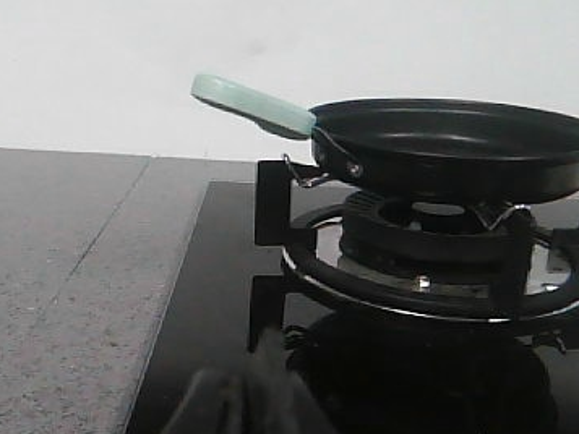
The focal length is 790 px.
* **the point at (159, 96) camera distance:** 28.0 inches
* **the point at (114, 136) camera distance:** 28.4 inches
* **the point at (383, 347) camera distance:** 14.5 inches
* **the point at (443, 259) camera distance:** 16.4 inches
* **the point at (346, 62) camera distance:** 27.8 inches
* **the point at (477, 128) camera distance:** 20.1 inches
